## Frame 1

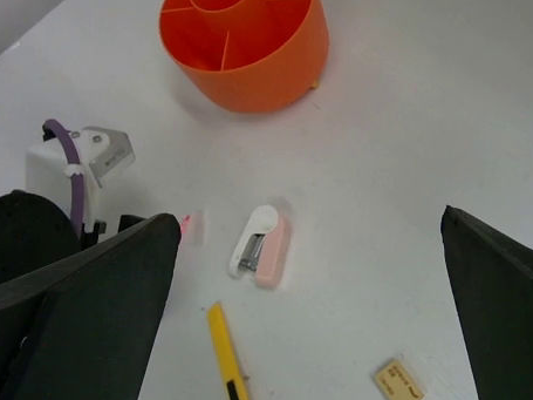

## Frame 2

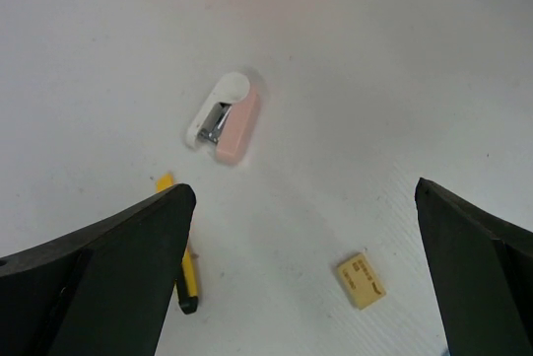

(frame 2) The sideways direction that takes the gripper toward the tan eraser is right.
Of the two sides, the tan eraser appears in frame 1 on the right.
